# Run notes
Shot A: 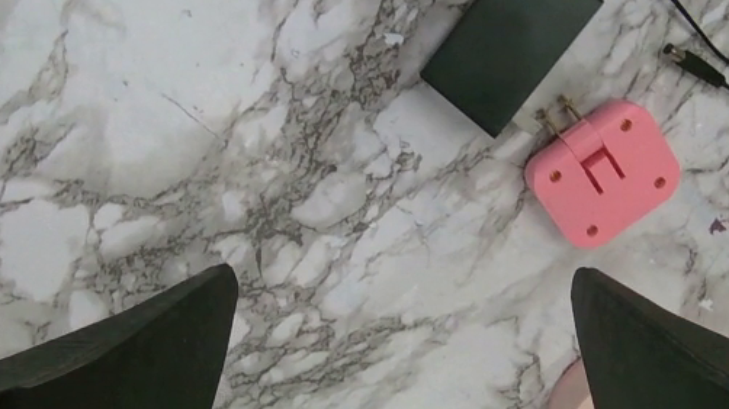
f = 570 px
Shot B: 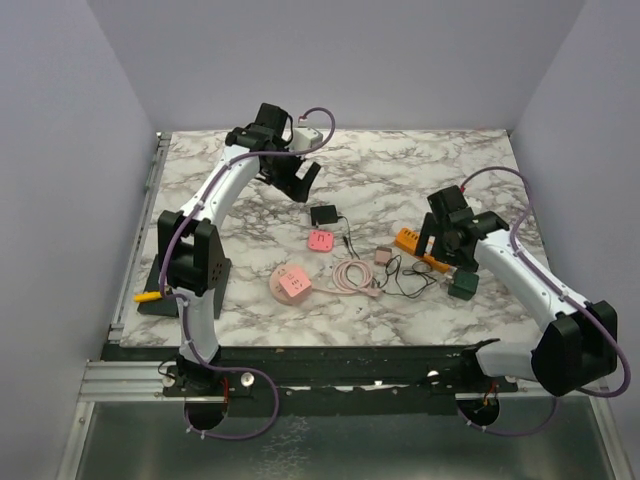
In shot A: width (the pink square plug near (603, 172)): 2.5in
